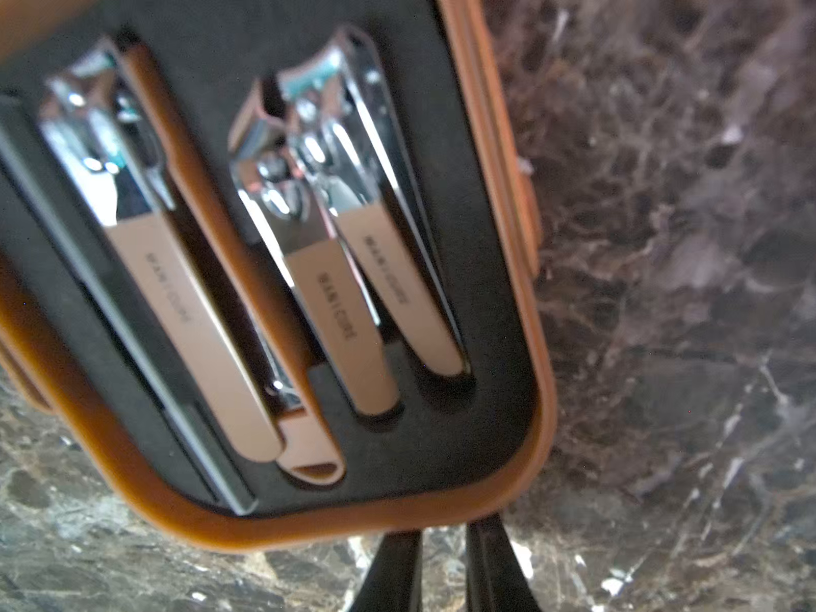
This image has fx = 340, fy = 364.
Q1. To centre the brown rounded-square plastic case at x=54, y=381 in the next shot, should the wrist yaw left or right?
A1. Left.

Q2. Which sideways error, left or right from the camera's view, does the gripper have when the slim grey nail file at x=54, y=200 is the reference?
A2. Right.

